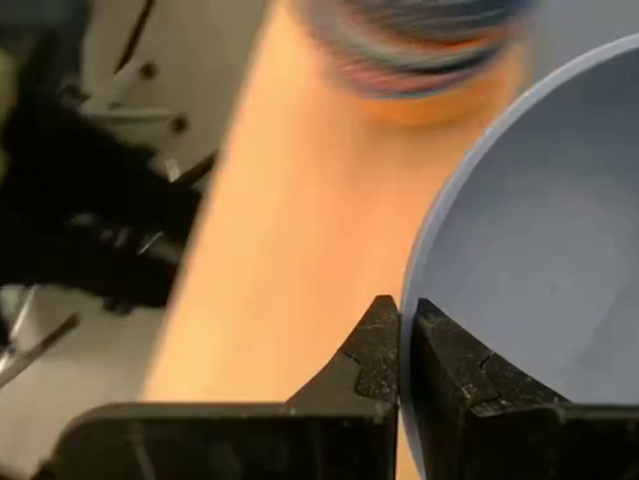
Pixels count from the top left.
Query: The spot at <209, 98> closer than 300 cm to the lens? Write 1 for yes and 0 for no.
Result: 1
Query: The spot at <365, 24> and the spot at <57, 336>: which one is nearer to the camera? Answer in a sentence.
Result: The spot at <365, 24> is closer.
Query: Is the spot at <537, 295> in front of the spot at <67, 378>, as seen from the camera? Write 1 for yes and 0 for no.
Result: 1
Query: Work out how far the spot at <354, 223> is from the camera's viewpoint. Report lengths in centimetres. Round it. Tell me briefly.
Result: About 27 cm.
